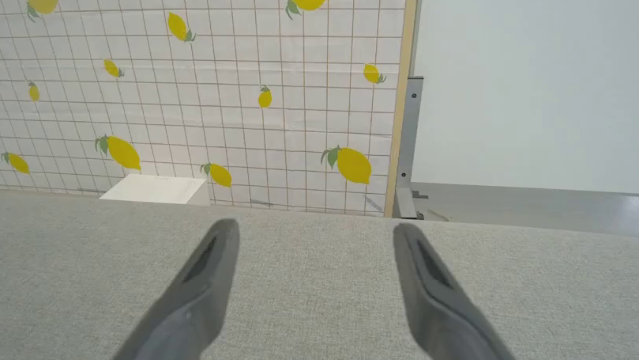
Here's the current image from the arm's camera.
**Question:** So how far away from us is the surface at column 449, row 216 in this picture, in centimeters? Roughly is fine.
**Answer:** around 108 cm

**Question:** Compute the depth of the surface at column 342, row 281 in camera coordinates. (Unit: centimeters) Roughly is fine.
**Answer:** around 31 cm

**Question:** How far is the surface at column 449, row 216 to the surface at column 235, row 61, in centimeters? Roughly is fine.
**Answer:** around 69 cm

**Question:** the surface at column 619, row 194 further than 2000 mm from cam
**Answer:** nope

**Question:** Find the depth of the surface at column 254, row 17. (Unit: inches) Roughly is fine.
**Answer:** around 31 in

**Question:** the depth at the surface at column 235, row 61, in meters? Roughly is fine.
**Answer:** around 0.83 m

